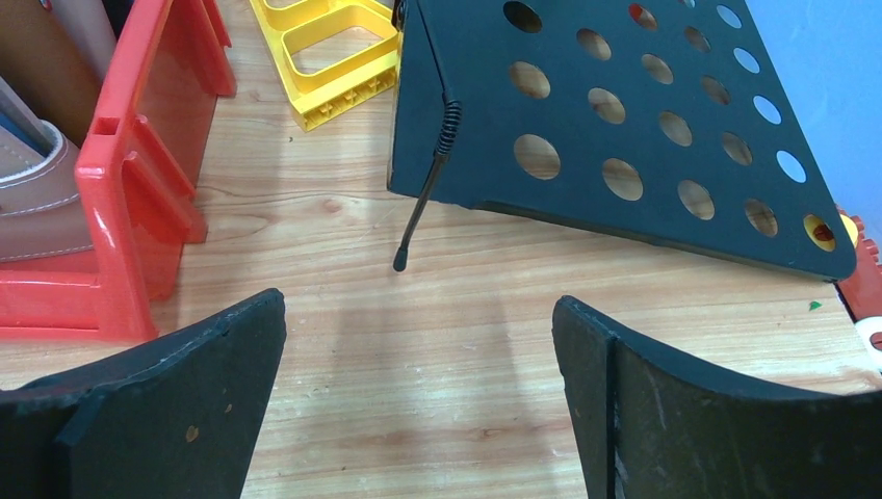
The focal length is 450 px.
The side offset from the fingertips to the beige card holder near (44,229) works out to 14 centimetres to the left.
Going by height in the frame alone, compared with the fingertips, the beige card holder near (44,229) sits higher.
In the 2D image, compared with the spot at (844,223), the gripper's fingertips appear lower.
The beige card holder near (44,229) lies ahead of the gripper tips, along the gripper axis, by 3 centimetres.
